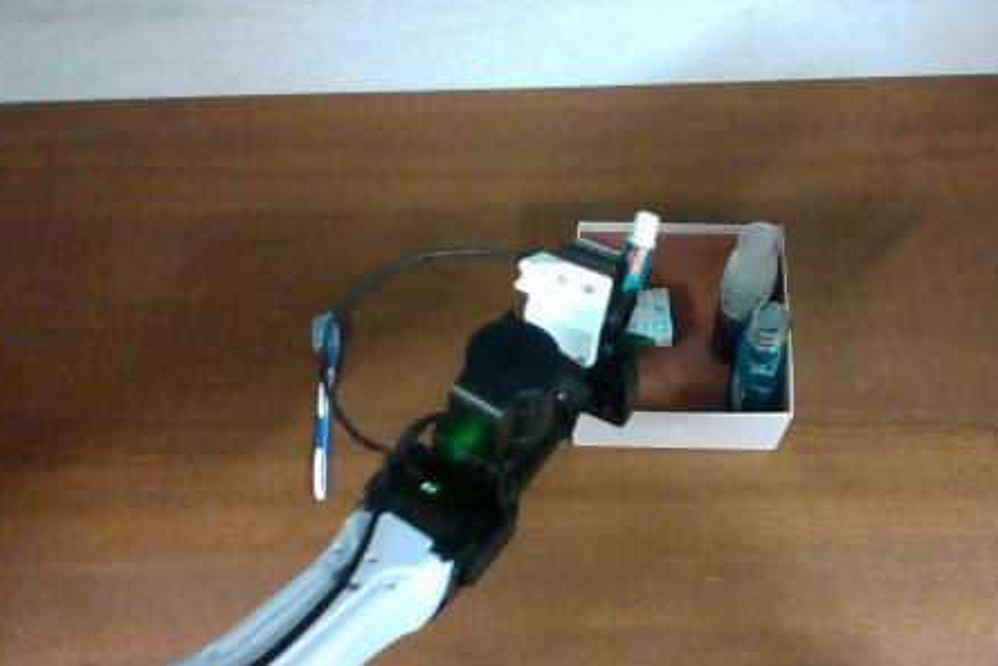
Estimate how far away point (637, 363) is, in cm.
67.8
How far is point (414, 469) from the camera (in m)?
0.614
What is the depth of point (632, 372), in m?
0.676
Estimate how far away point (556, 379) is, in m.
0.577
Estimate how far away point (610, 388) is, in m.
0.695
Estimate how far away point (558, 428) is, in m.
0.662
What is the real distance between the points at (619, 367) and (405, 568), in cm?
20.6
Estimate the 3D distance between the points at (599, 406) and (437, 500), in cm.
16.1
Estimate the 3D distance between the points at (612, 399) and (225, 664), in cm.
32.2
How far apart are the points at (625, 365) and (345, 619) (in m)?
0.255
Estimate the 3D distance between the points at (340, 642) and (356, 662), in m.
0.035
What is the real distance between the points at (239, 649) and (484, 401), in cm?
17.8
